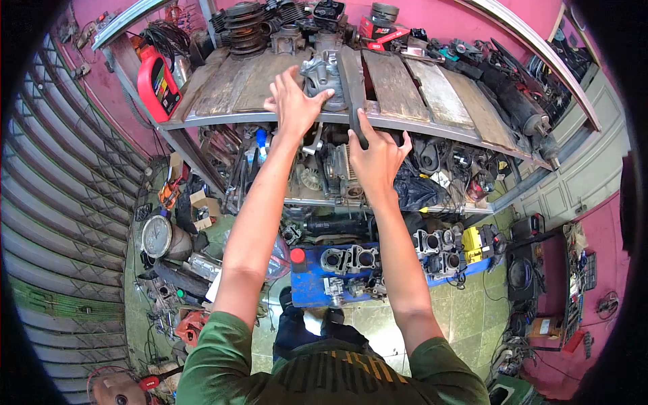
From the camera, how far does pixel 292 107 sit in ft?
1.15

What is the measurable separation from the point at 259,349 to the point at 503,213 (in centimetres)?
242.9

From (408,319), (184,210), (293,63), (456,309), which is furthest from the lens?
(184,210)

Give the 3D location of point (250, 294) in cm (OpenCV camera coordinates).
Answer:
(-10.2, 13.6, 27.9)

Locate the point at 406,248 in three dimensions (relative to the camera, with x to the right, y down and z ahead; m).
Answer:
(0.152, 0.078, 0.333)

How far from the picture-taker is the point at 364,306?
1247mm

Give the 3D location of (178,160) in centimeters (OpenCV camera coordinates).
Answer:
(-117.6, -36.0, 144.6)

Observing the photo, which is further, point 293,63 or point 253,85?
point 293,63

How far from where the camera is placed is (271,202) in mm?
338

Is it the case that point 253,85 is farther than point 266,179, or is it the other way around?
point 253,85

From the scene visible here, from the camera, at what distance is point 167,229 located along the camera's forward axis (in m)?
1.11

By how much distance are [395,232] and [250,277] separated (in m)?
0.25

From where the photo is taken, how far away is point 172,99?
17.11 inches

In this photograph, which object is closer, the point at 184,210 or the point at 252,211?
the point at 252,211

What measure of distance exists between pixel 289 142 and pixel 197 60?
820 mm

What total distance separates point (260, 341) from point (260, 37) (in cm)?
163.6

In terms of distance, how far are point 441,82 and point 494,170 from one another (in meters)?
1.57

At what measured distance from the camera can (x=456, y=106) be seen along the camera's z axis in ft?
1.64

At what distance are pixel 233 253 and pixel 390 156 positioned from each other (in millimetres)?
299

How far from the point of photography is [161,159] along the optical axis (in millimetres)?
1559

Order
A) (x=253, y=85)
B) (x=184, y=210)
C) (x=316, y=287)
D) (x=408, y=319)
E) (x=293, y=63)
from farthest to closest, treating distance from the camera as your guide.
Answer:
1. (x=184, y=210)
2. (x=316, y=287)
3. (x=293, y=63)
4. (x=253, y=85)
5. (x=408, y=319)

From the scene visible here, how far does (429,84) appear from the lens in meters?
0.54

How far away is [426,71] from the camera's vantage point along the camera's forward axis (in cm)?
57.7
